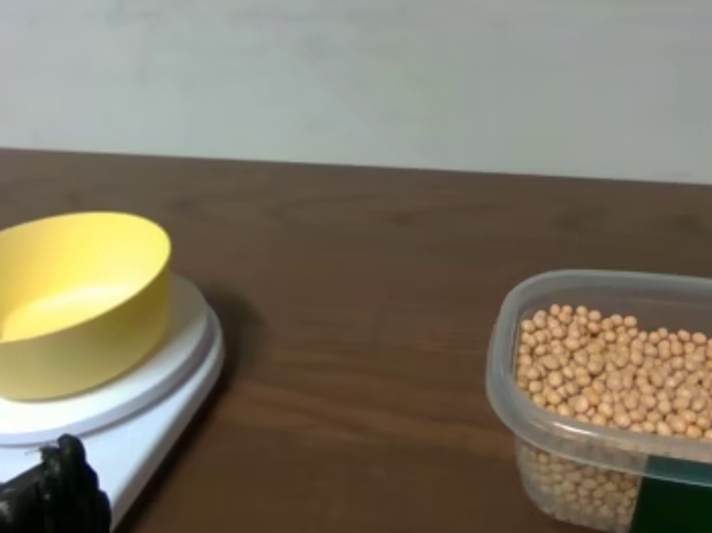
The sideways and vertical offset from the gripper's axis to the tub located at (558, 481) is 2.3 inches right and 4.7 inches down.
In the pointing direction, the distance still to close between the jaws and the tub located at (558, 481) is 5.3 inches.
